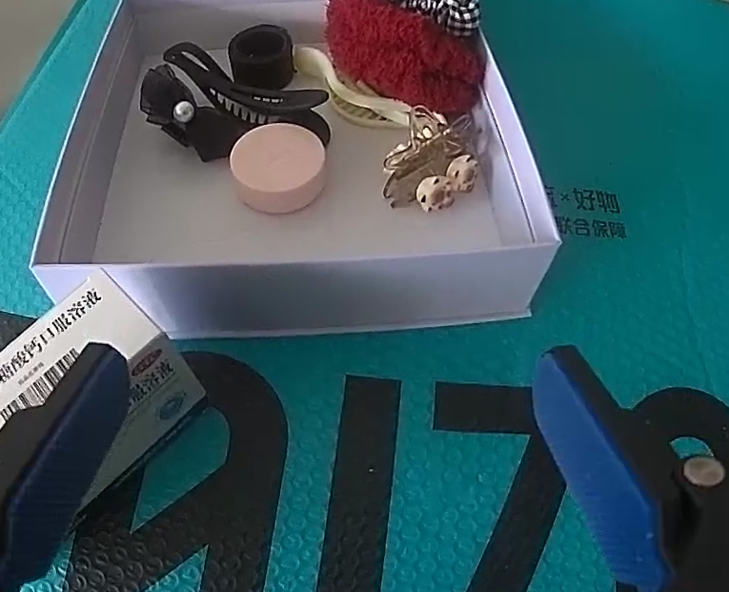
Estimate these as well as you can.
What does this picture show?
A gripper's two blue-and-black fingers reach toward an open white box of hair accessories on a teal surface, with a medicine carton beside it.
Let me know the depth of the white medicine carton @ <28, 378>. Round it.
18 cm
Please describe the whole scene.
An open white box sits on a teal bubble-textured surface printed with large black characters, and it holds hair clips, a black ring-shaped item, a round pink object and something fluffy and red. A white carton with Chinese text and a barcode lies in front of the box on the left. Two blue-and-black gripper fingers come in from the lower left and lower right.
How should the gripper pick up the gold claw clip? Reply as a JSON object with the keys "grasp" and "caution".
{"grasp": "Close gently on the sturdiest part of the clip's body and lift straight up.", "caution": "Avoid squeezing the thin gold wires or pulling on the small round decorations."}
